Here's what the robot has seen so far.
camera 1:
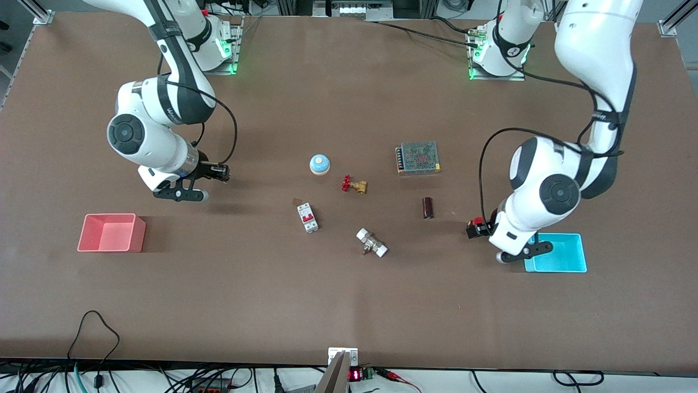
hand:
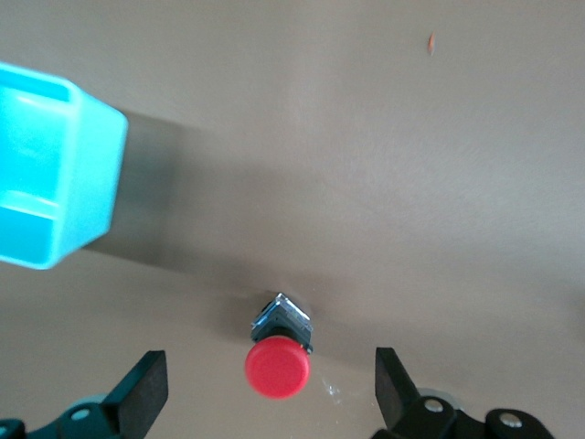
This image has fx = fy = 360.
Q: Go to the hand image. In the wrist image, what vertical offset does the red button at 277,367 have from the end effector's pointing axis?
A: down by 1.0 inches
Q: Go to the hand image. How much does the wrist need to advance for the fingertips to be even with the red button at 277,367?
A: approx. 1.6 inches
